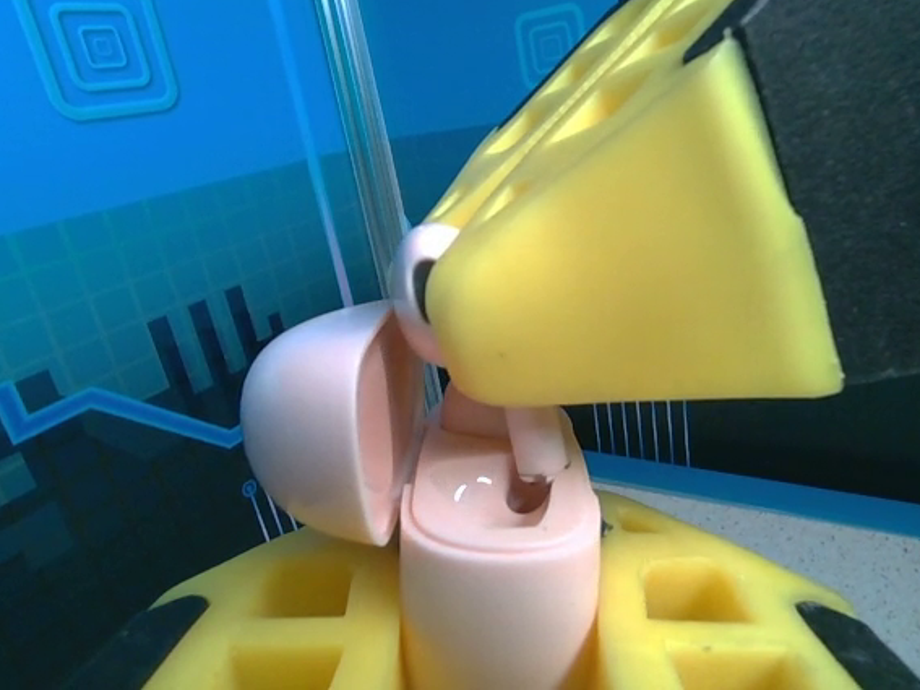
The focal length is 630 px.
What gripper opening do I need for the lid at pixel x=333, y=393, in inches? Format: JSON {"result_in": 0.8}
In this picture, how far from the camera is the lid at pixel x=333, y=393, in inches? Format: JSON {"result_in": 2.6}
